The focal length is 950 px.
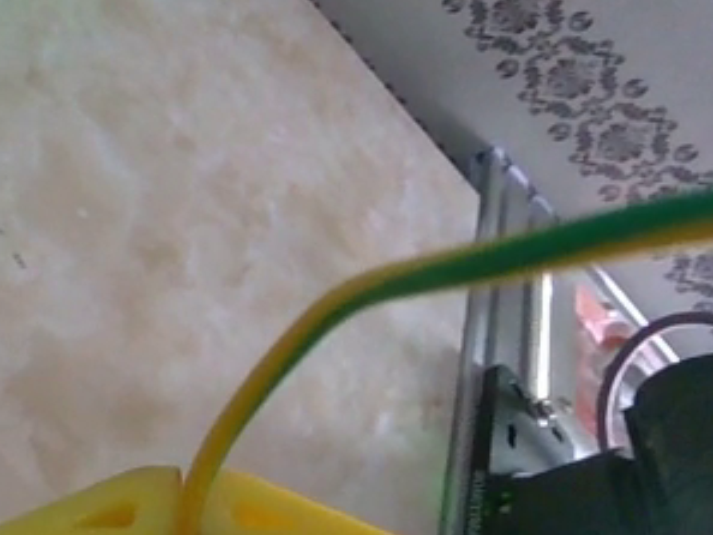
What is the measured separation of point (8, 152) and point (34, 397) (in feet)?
0.296

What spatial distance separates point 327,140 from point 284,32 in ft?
0.234

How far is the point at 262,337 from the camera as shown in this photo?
1.276 feet

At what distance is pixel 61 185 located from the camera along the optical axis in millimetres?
332

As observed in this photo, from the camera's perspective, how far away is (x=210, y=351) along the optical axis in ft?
1.182

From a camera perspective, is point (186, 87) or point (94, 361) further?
point (186, 87)

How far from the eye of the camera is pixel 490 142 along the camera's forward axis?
0.697 meters

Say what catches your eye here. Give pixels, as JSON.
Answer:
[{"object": "thin yellow-and-green cable", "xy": [320, 325]}]

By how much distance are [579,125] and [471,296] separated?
7.36 inches

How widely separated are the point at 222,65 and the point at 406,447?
19.9 cm

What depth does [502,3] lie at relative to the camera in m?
0.636

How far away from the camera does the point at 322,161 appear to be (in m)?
0.495

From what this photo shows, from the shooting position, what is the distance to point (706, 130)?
668mm

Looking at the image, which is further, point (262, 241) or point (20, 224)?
point (262, 241)

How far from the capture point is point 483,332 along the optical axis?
1.802ft

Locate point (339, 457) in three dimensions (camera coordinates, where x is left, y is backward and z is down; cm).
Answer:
(0.8, -39.5, 7.6)

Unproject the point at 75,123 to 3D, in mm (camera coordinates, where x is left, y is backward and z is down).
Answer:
(108, -352, -55)

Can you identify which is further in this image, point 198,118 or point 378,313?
point 378,313
